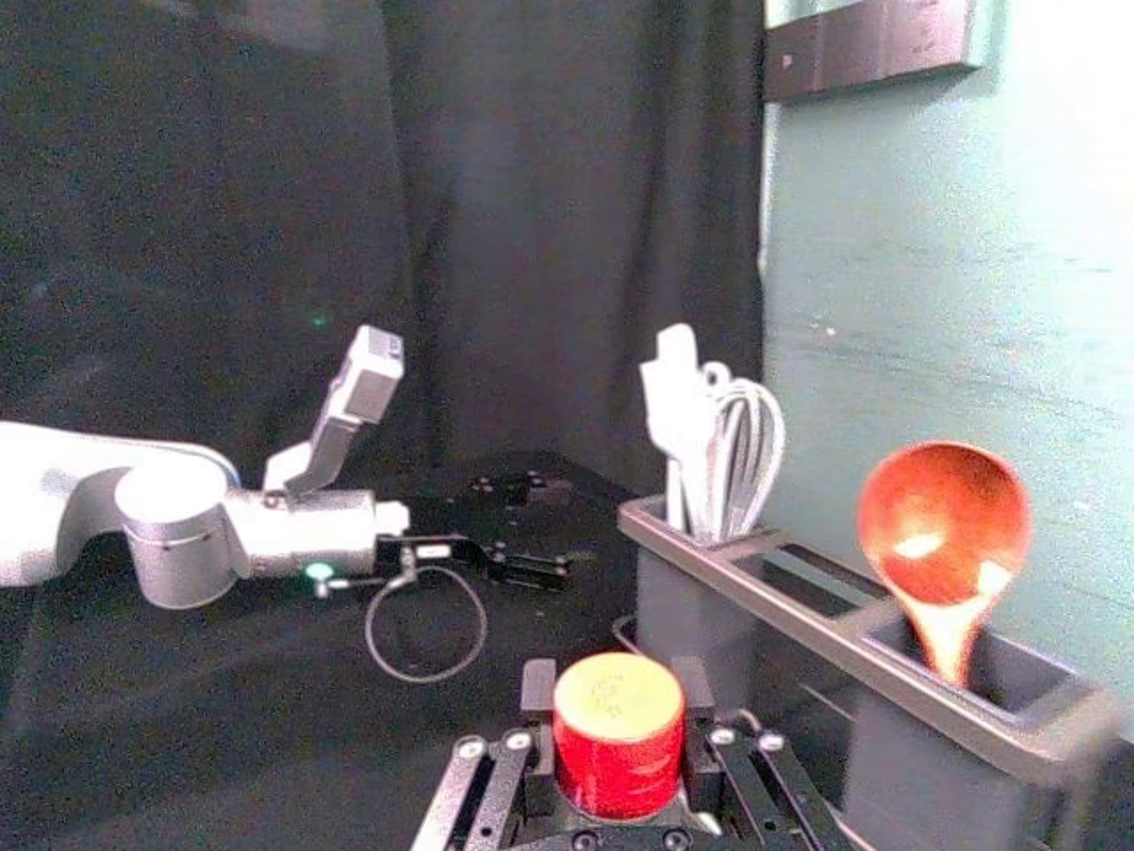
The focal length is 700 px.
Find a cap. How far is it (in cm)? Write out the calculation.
Location: (619, 734)
Opposite edges: (553, 736), (684, 736)
Apparent size = 684 - 553 = 131 px
Physical size: about 2.8 cm
Distance = focal length * physical size / apparent size = 700 * 2.8 / 131 = 15.0 cm
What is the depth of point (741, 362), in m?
1.004
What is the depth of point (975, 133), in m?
0.731
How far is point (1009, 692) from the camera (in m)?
0.271
